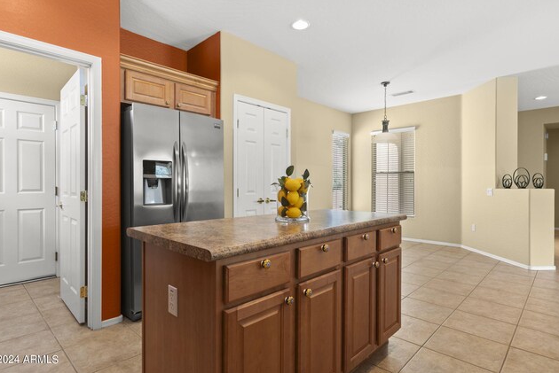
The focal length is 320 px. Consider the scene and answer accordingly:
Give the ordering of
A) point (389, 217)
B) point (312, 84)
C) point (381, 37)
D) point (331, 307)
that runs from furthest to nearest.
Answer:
point (312, 84) > point (381, 37) > point (389, 217) > point (331, 307)

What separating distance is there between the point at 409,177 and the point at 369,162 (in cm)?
94

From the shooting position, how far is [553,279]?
3.94 metres

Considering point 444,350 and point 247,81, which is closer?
point 444,350

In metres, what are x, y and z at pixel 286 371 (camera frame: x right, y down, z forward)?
(0.03, 0.82, 1.40)

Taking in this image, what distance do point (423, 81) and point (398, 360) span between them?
4.31 m

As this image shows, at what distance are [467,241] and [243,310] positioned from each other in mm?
5695

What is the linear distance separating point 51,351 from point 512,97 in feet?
20.7

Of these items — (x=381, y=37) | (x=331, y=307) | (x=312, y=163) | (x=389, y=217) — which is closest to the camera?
(x=331, y=307)

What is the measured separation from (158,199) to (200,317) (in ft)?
5.96

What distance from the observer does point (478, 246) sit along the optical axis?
5.37m

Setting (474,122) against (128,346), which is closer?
(128,346)

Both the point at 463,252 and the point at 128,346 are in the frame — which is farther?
the point at 463,252

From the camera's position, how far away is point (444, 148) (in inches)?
237

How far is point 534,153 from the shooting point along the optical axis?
272 inches

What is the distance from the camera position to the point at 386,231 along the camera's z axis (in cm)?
212

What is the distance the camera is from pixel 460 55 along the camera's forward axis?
4.04 metres

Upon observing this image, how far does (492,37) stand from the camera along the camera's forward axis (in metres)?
3.56

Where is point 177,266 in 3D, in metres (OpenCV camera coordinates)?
(-0.43, 0.34, 1.33)

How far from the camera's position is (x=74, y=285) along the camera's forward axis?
271 centimetres

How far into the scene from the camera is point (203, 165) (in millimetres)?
3057

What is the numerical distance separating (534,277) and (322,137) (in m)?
4.08

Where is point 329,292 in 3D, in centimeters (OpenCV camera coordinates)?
(26, 56, 165)
